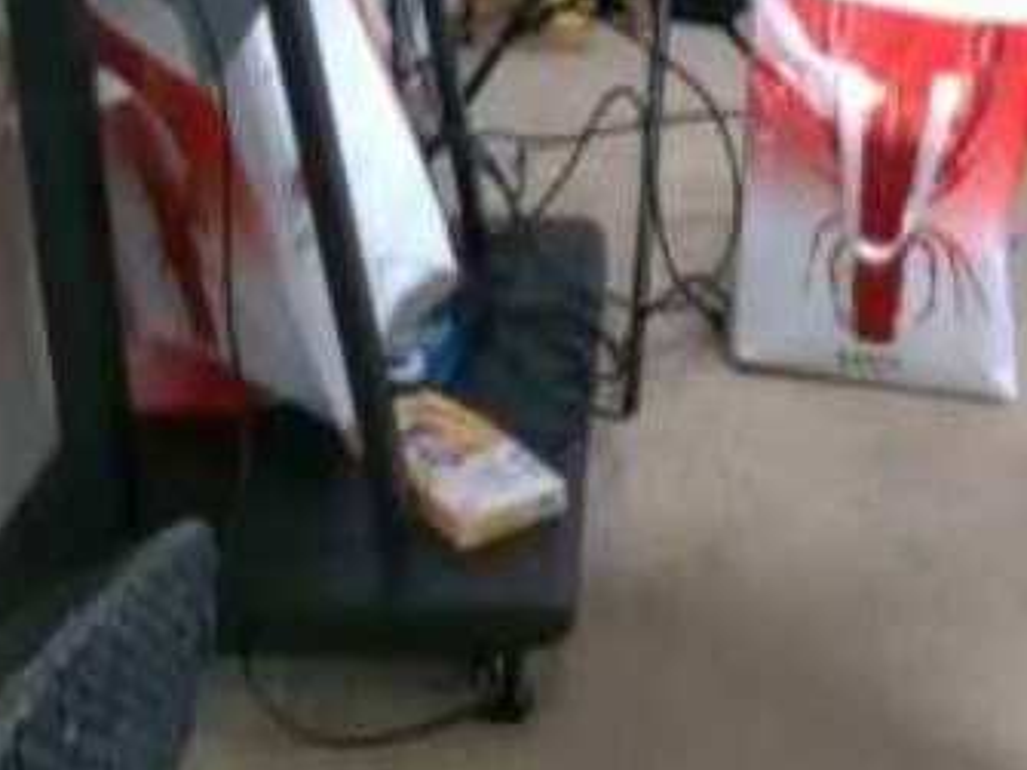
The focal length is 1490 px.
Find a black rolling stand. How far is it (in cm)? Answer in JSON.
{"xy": [335, 569], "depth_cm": 104.2}
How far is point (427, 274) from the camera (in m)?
1.180
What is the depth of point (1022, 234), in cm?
187.1
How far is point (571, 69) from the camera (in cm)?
236.3
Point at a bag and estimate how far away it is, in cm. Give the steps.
Location: (896, 84)
Opposite edges: (746, 154), (1020, 190)
Apparent span = sqrt((1020 - 746)^2 + (190 - 154)^2) = 276 px
Physical span: about 26.5 cm
Distance from the camera = focal length * physical span / apparent span = 1490 * 26.5 / 276 = 143.1 cm
